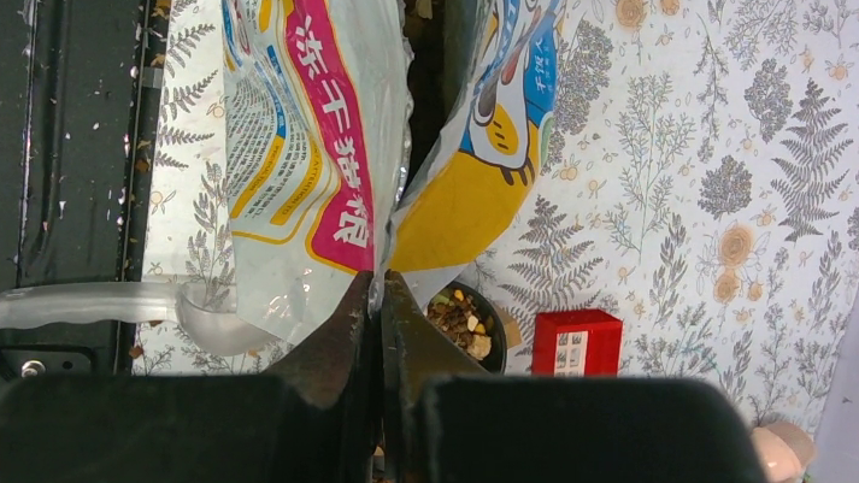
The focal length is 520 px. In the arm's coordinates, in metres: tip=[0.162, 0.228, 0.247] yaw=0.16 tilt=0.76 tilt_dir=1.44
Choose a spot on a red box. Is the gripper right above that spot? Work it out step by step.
Red box: at (577, 336)
Where the gripper would land: (297, 191)
Offset right in the image ~ 0.226 m
Offset up in the image ~ -0.127 m
Image right, in the arm's axes = (cos(yaw), sin(yaw)) = (cos(0.16), sin(0.16)) = (0.987, 0.159)
Image up, in the arm's axes = (-sin(yaw), cos(yaw)) = (-0.159, 0.987)
Move = offset right * image right + offset up * image up = 0.226 * (0.987, 0.159) + (-0.127) * (-0.159, 0.987) = (0.243, -0.089) m
New position = tip + move = (0.162, 0.228) + (0.243, -0.089) = (0.405, 0.139) m
Length of the move = sqrt(0.243**2 + (-0.089)**2) = 0.259 m
Lined up (within 0.02 m)? 0.259 >= 0.02, so no
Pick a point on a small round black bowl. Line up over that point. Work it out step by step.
Small round black bowl: at (484, 310)
Where the gripper would land: (297, 191)
Offset right in the image ~ 0.133 m
Offset up in the image ~ -0.090 m
Image right, in the arm's axes = (cos(yaw), sin(yaw)) = (cos(0.16), sin(0.16)) = (0.987, 0.159)
Image up, in the arm's axes = (-sin(yaw), cos(yaw)) = (-0.159, 0.987)
Move = offset right * image right + offset up * image up = 0.133 * (0.987, 0.159) + (-0.090) * (-0.159, 0.987) = (0.146, -0.068) m
New position = tip + move = (0.162, 0.228) + (0.146, -0.068) = (0.308, 0.160) m
Length of the move = sqrt(0.146**2 + (-0.068)**2) = 0.161 m
Lined up already (within 0.02 m)? 0.161 >= 0.02, so no
